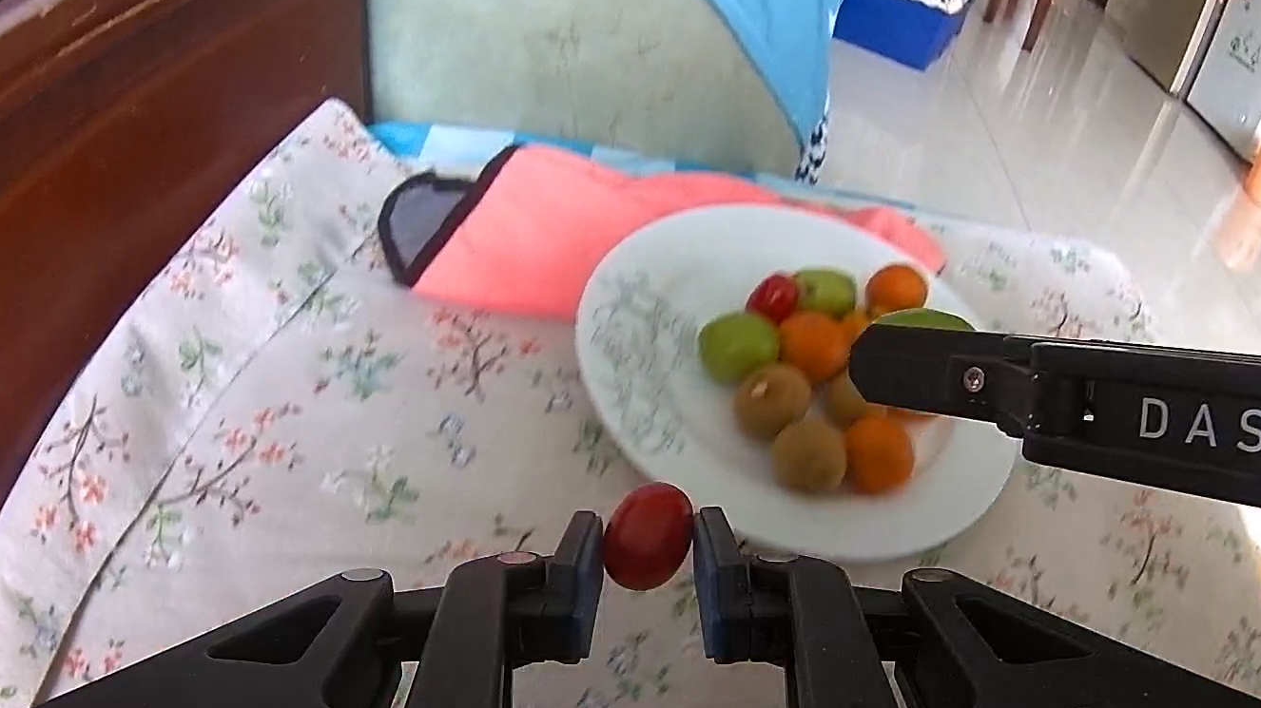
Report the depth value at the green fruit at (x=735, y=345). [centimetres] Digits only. 28.4
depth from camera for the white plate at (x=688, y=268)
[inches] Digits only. 13.4
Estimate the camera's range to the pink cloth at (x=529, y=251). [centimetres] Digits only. 32.4
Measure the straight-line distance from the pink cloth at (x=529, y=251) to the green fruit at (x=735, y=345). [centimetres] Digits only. 10.9
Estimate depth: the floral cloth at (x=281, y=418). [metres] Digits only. 0.264
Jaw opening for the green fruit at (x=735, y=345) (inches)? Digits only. 1.3
